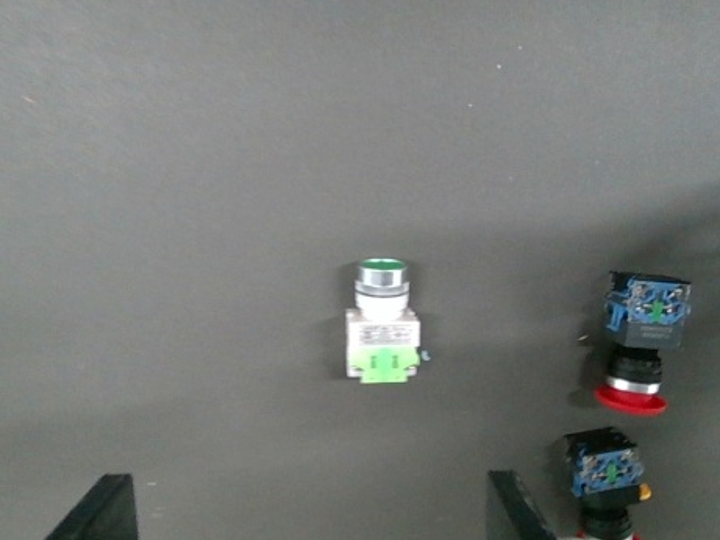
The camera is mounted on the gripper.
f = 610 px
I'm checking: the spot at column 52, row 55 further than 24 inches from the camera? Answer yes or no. No
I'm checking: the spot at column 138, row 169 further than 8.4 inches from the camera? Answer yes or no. Yes
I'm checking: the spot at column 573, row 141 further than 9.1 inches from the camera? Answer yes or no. Yes
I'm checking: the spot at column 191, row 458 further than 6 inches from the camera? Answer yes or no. Yes
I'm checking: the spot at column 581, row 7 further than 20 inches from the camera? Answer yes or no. No
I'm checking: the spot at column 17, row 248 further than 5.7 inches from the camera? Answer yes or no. Yes
